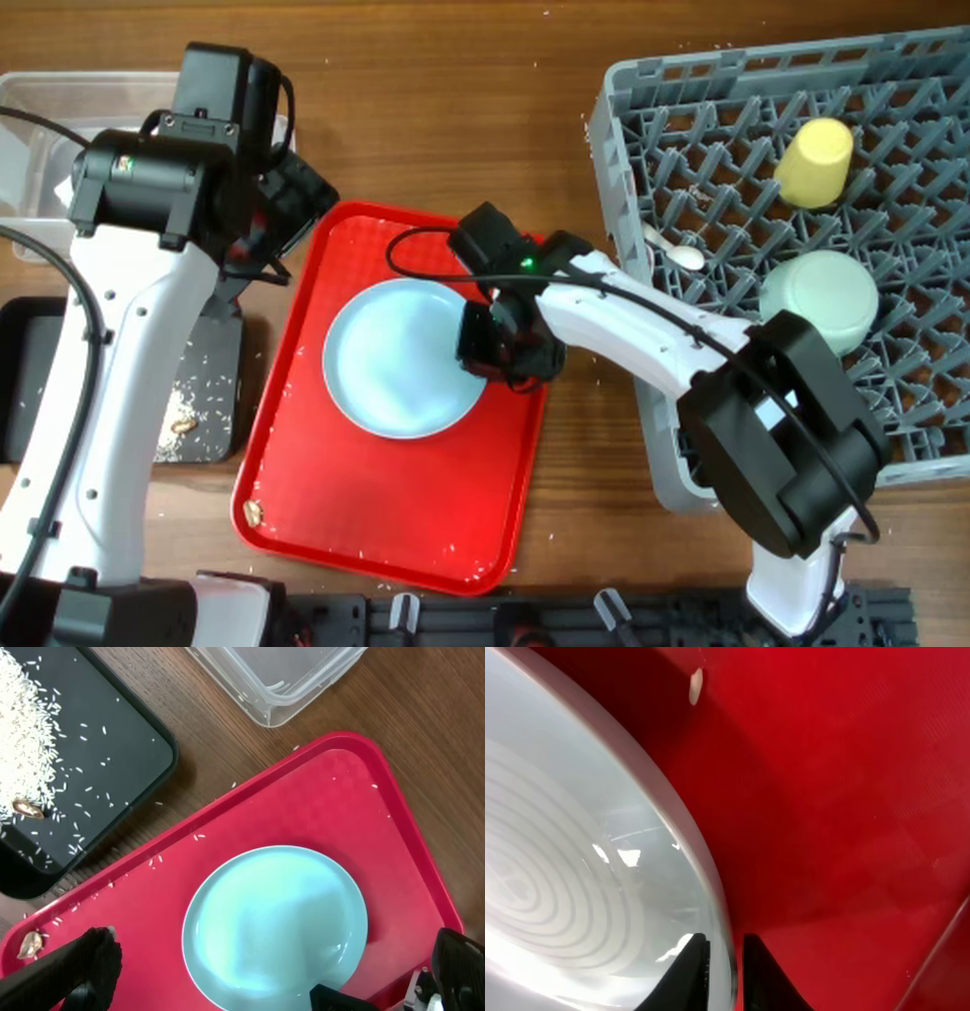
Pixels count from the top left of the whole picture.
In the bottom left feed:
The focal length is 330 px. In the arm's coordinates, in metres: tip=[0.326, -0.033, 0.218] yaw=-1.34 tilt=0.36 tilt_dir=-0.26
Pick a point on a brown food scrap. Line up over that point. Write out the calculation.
Brown food scrap: at (30, 943)
Where the gripper would land: (235, 831)
Gap right in the image: about -0.192 m
Gap up in the image: about -0.104 m
Image right, in the arm's axes = (cos(yaw), sin(yaw)) = (cos(-1.34), sin(-1.34)) = (0.229, -0.973)
Image up, in the arm's axes = (-sin(yaw), cos(yaw)) = (0.973, 0.229)
Move = gap right * image right + gap up * image up = -0.192 * (0.229, -0.973) + (-0.104) * (0.973, 0.229) = (-0.145, 0.163) m
Target = tip + move = (0.326, -0.033) + (-0.145, 0.163) = (0.181, 0.130) m
Length of the move = sqrt((-0.145)^2 + 0.163^2) = 0.218 m
Lined up to begin with (within 0.02 m)? 0.218 >= 0.02, so no
